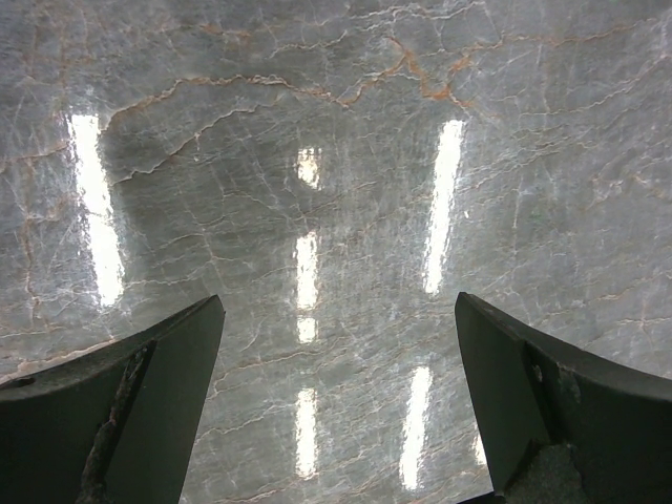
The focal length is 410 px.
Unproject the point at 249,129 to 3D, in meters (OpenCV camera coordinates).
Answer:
(-0.039, -0.053, 0.175)

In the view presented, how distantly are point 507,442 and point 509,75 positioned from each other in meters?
0.18

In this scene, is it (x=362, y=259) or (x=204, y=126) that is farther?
(x=362, y=259)

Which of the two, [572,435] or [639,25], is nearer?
[572,435]

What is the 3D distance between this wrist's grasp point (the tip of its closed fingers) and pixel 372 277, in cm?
7.5

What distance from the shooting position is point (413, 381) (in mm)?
258

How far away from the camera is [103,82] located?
0.498 ft

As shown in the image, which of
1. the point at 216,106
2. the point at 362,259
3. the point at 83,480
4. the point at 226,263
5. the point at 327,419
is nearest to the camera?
the point at 83,480

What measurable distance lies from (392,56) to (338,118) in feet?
0.12

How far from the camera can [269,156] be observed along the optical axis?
182 millimetres

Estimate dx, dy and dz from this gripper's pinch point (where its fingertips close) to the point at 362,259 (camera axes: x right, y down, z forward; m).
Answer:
(0.013, -0.015, 0.067)

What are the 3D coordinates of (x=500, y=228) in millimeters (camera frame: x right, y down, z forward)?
(94, -15, 242)

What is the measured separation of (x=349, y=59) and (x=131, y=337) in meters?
0.14

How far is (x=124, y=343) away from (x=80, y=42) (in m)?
0.12

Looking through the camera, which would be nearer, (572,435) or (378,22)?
(572,435)

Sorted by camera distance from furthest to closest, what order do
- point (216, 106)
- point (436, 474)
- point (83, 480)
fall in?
1. point (436, 474)
2. point (216, 106)
3. point (83, 480)

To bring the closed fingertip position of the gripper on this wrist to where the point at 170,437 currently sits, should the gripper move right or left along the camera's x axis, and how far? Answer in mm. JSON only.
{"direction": "left", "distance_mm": 42}

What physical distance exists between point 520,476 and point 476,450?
238 millimetres

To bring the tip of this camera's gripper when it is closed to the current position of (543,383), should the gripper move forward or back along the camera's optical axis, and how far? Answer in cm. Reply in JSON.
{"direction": "back", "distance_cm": 6.4}

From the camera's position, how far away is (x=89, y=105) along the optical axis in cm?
15.3

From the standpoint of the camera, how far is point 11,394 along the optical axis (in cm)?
6.4

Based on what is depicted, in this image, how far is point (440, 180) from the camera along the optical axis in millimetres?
217

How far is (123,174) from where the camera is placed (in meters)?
0.16

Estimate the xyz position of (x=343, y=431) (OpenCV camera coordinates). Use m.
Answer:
(0.001, 0.109, 0.252)

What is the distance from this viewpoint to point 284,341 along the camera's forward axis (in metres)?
0.22

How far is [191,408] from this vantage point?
119 millimetres

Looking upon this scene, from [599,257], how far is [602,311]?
4.8 cm
